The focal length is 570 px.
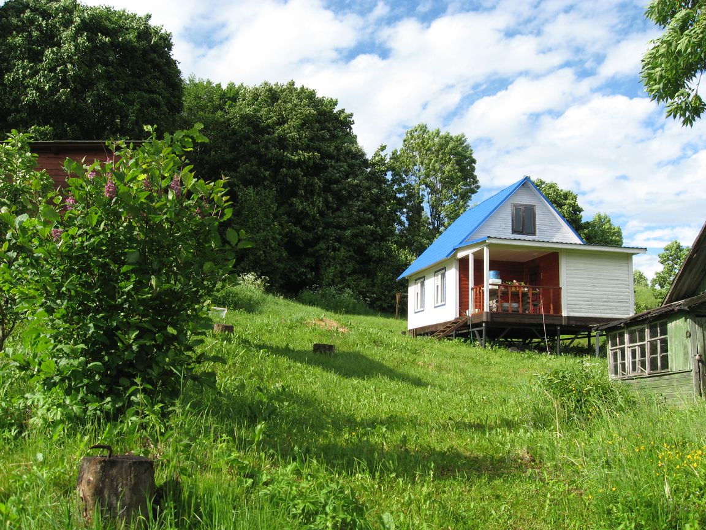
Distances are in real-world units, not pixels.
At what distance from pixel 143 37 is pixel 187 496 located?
30246 millimetres

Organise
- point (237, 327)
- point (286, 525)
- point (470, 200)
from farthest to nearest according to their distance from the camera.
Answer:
1. point (470, 200)
2. point (237, 327)
3. point (286, 525)

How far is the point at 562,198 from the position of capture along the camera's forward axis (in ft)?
127

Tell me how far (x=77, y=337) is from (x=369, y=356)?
9.60 meters

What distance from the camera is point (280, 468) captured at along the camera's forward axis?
4.80 meters

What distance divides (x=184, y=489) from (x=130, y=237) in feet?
7.28

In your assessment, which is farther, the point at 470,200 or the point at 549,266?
the point at 470,200

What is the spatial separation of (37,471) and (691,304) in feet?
31.0

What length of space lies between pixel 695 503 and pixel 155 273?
5.19m

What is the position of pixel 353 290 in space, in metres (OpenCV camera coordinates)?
(0.06, 1.55, 34.91)

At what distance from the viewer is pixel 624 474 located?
554 cm

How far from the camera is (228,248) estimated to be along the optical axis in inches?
208

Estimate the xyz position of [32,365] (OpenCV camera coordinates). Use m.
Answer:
(-2.64, 0.83, 4.73)

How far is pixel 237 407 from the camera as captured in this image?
6777mm

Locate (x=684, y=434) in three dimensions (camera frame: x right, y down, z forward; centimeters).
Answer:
(382, 195, 661)

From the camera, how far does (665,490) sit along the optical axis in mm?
5066

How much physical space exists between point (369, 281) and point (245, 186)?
9498 millimetres

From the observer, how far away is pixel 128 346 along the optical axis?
5082mm

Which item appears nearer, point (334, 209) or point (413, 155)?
point (334, 209)

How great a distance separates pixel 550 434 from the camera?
24.8 ft

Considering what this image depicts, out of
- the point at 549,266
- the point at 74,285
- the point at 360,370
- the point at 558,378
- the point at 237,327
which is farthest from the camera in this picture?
the point at 549,266

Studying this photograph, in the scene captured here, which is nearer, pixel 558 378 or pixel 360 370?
pixel 558 378

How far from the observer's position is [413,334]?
88.4ft
